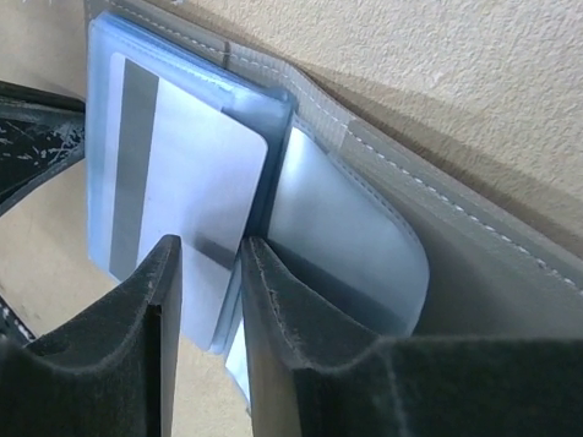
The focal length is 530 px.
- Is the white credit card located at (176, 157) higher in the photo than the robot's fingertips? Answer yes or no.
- yes
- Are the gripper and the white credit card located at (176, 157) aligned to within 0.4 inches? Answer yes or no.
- no
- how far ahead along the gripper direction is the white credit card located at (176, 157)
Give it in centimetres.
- 1.6 centimetres
